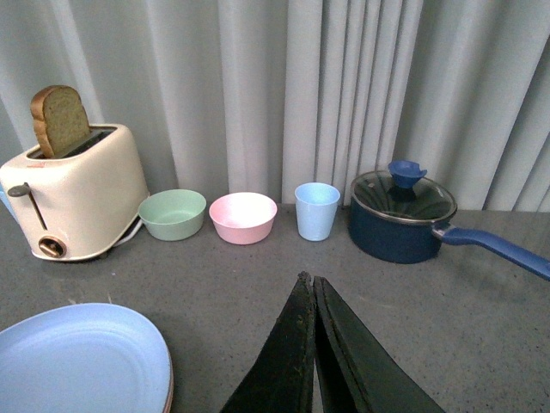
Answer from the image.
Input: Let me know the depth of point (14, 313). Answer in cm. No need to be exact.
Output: That's 45 centimeters.
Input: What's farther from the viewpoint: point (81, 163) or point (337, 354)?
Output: Point (81, 163) is farther.
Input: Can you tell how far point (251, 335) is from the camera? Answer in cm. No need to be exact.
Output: 42 centimeters.
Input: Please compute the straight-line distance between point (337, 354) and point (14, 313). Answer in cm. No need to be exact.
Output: 54 centimeters
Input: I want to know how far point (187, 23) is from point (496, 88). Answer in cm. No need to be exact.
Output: I get 51 centimeters.
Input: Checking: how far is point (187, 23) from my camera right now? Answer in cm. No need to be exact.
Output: 54 centimeters or so.
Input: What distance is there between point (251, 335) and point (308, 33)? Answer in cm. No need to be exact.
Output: It comes to 43 centimeters.
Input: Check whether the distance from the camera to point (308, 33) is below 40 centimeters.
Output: Nope
